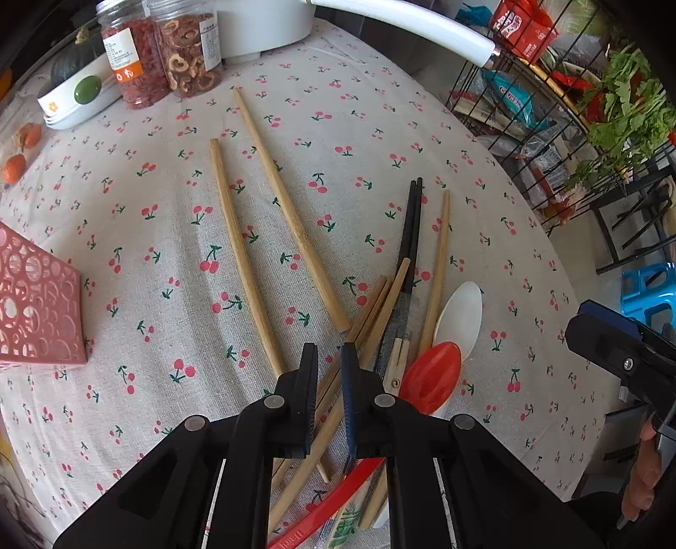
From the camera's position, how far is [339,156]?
7.01 inches

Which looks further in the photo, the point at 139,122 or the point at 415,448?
the point at 139,122

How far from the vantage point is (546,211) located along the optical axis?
30.6cm

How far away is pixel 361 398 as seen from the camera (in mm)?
82

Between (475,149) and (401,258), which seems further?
(475,149)

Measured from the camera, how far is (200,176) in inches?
6.15

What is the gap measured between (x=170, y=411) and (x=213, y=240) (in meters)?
0.105

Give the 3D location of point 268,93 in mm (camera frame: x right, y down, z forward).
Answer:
(-58, -180, 191)

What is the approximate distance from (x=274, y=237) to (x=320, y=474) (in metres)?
0.140

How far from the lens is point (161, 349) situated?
0.122m

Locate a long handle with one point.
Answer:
(408, 19)

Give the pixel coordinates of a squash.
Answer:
(73, 62)

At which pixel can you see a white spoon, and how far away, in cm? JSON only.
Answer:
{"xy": [458, 312], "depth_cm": 14.3}

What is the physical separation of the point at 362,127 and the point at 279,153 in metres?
0.078

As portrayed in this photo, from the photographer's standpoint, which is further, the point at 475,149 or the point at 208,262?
the point at 475,149

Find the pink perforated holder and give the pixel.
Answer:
(33, 304)

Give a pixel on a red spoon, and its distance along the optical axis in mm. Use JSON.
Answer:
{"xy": [430, 375], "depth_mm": 121}

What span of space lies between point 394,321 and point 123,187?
22.0cm

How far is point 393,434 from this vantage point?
0.064 metres

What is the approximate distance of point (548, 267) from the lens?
17.7 centimetres

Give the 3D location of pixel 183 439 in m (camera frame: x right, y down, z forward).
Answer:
(-0.042, 0.045, 0.056)

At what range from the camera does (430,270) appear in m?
0.161
